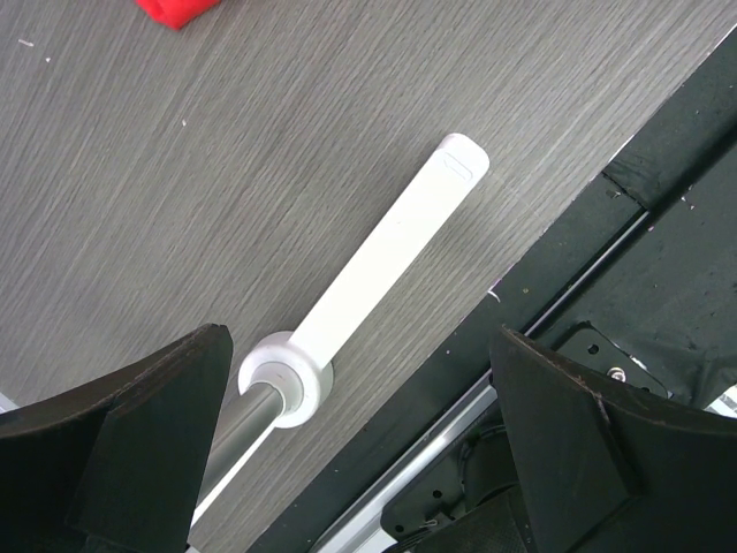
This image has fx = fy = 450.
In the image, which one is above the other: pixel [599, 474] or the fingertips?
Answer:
the fingertips
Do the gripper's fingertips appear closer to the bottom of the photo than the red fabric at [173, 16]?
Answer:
yes
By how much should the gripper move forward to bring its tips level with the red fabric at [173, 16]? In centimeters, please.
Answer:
about 20.4 centimeters
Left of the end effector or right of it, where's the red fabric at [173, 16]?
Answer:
left
